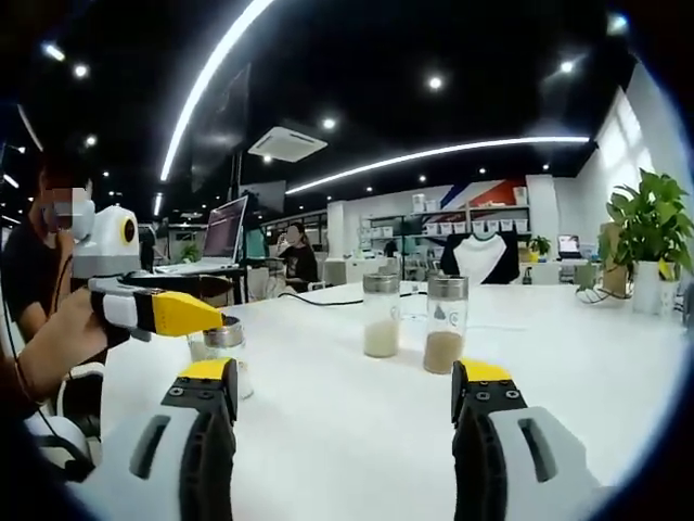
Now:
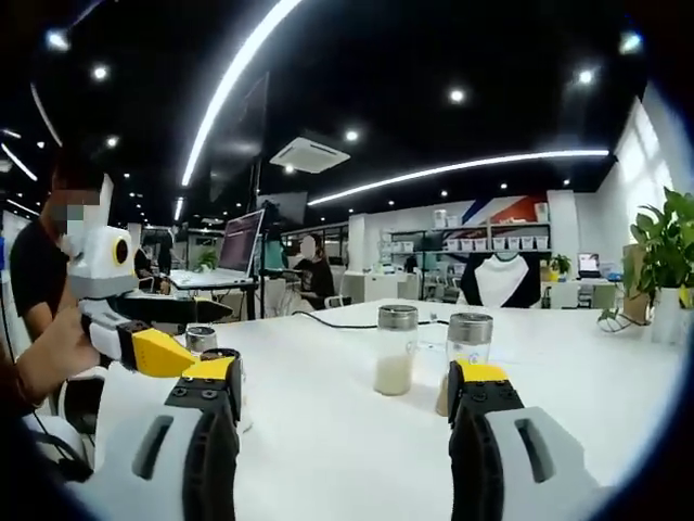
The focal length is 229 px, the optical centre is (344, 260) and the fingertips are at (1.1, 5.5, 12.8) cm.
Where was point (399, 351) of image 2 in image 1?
[384, 316]
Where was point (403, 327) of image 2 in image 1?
[385, 290]
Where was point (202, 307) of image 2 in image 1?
[205, 282]
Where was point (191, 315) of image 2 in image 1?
[196, 288]
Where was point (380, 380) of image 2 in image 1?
[368, 344]
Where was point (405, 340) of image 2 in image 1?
[388, 305]
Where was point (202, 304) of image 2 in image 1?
[205, 279]
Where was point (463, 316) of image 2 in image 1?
[441, 277]
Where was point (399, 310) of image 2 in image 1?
[382, 275]
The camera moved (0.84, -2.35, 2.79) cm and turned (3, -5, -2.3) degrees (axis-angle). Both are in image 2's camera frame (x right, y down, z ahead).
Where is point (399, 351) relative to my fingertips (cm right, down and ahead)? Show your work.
Match in image 1: (384, 316)
Lens distortion: too large to triangulate
Estimated depth ~ 27.2 cm
Right of the camera ~ 7.1 cm
Down from the camera ~ 11.7 cm
Offset = (right, down, depth) - fingertips = (7.1, 11.7, 27.2) - (1.1, 5.5, 12.8) = (6.0, 6.2, 14.4) cm
Would closing now pinch that exact spot? no
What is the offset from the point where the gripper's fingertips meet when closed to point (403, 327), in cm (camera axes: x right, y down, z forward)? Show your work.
Match in image 1: (385, 290)
Lens distortion: too large to triangulate
Estimated depth ~ 27.1 cm
Right of the camera ~ 7.4 cm
Down from the camera ~ 8.4 cm
Offset = (right, down, depth) - fingertips = (7.4, 8.4, 27.1) - (1.1, 5.5, 12.8) = (6.3, 2.9, 14.3) cm
Would closing now pinch that exact spot? no
